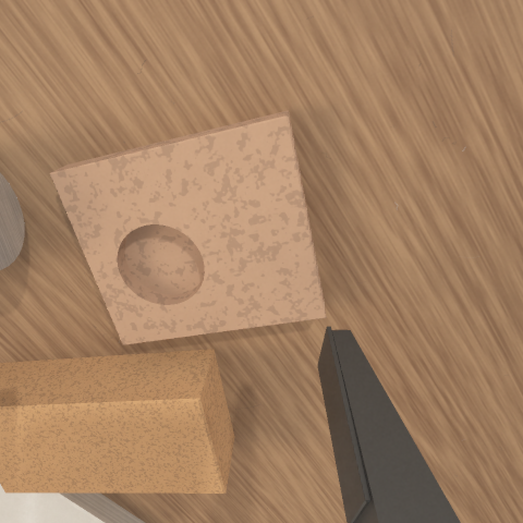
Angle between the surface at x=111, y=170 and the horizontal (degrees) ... 0 deg
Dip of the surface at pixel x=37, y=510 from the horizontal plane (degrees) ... 0 deg
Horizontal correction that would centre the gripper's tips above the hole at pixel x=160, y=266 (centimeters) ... 1 cm
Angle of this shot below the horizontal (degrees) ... 64 deg
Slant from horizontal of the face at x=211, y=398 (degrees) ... 90 deg
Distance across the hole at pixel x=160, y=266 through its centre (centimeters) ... 3 cm
